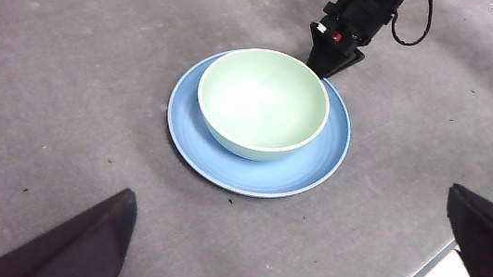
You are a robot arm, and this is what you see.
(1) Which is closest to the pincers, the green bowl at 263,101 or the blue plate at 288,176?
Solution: That would be the blue plate.
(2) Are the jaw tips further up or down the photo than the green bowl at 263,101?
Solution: In the photo, the jaw tips appear further down.
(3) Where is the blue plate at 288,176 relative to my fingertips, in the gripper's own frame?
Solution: Move the gripper 0.7 cm to the left, 16.0 cm down and 27.8 cm forward.
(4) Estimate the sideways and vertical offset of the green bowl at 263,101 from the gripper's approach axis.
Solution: To center the green bowl at 263,101 on the tool axis, the gripper moves 3.7 cm to the left and 10.8 cm down.
